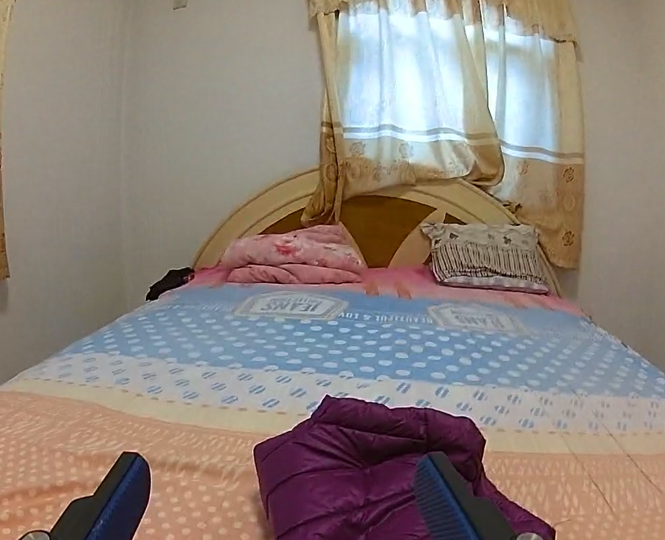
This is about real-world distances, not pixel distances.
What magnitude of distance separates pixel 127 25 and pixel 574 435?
283.4 cm

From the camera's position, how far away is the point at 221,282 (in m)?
1.595

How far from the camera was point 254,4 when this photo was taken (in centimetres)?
197.2

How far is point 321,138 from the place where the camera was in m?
1.964

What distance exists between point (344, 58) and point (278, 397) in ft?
6.024

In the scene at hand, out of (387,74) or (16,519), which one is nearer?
(16,519)

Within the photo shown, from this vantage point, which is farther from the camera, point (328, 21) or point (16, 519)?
point (328, 21)

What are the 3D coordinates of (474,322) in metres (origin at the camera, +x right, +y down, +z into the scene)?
(0.430, 0.145, 1.192)

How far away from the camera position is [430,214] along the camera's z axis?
6.550ft

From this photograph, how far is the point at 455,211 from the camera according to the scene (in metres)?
1.978

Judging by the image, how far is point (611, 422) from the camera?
0.603m

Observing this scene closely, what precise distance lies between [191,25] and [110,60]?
50.4cm

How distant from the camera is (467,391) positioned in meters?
0.726

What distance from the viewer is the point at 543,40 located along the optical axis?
1.791 meters

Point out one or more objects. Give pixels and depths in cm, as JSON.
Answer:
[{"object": "curved wooden headboard", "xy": [384, 219], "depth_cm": 203.0}, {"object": "folded pink blanket", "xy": [297, 260], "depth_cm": 163.8}, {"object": "striped pillow", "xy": [488, 260], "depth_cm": 177.4}]

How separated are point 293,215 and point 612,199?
5.678 feet

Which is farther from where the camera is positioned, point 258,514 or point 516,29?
point 516,29

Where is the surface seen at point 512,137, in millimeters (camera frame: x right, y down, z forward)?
(931, -712, 1931)
